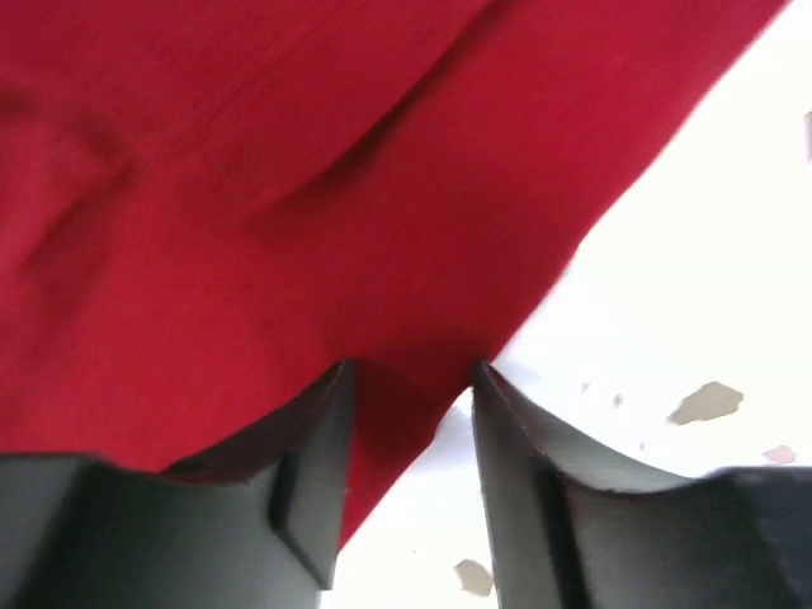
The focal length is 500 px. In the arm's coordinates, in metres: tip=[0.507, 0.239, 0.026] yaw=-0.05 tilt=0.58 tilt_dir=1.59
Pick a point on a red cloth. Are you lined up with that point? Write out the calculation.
Red cloth: at (258, 193)
Going straight down, the gripper lands at: (411, 372)
Offset right in the picture ≈ -0.039 m
Offset up in the picture ≈ 0.052 m
Picture right, in the arm's axes = (cos(yaw), sin(yaw)) = (cos(-0.05), sin(-0.05)) = (0.999, -0.050)
Picture up, in the arm's axes = (-sin(yaw), cos(yaw)) = (0.050, 0.999)
Move = offset right × picture right + offset up × picture up = -0.039 × (0.999, -0.050) + 0.052 × (0.050, 0.999) = (-0.036, 0.054) m
Goal = tip + move = (0.507, 0.239) + (-0.036, 0.054) = (0.471, 0.293) m
Length of the move = √((-0.036)² + 0.054²) = 0.065 m
Lined up (within 0.02 m)? 0.065 ≥ 0.02, so no
